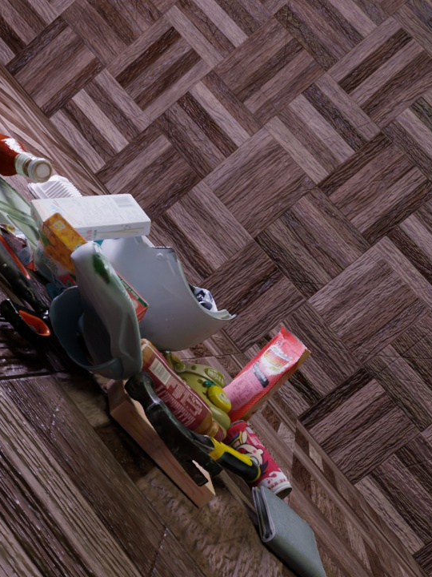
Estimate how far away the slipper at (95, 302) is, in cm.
74.6
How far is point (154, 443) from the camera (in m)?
0.821
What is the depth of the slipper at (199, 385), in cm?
115.0
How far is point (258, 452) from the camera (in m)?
1.139
